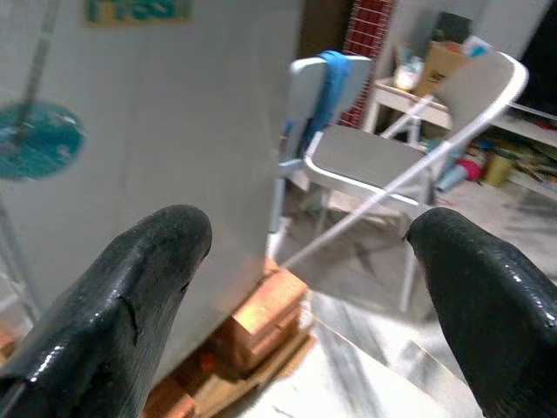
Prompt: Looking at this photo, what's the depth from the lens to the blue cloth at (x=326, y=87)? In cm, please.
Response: 106.3

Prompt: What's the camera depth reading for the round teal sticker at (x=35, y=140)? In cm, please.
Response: 29.8

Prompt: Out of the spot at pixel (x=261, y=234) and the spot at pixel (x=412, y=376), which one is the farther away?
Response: spot at pixel (x=412, y=376)

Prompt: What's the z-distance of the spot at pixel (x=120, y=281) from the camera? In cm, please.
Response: 6.2

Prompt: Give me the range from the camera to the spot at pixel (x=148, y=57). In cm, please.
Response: 35.5

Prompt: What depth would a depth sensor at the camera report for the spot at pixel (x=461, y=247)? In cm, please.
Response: 7.9

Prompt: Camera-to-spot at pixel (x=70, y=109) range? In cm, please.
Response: 31.1

